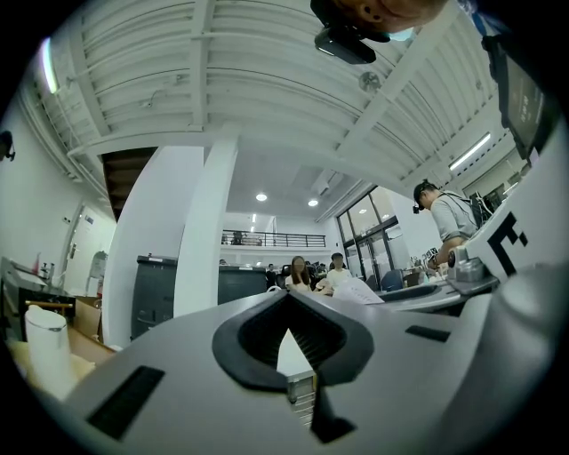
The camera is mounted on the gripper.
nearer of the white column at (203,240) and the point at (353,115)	the white column at (203,240)
